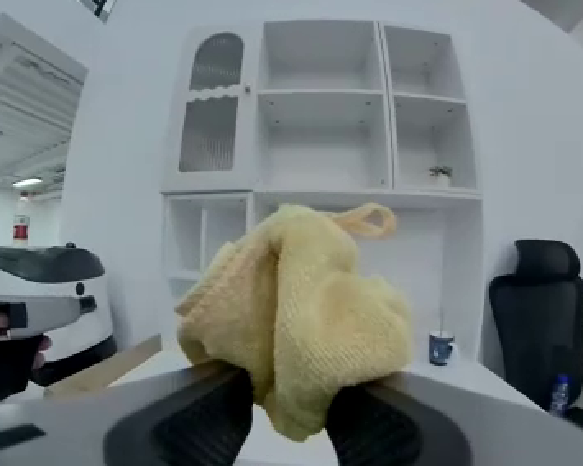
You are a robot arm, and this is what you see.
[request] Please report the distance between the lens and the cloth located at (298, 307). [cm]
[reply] 8.2
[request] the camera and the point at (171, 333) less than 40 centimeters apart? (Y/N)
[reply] N.
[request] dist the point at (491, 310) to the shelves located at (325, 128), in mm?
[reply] 946
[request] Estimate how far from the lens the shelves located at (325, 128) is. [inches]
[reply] 36.5
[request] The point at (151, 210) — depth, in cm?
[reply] 108.9
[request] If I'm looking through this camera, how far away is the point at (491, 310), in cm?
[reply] 74.9
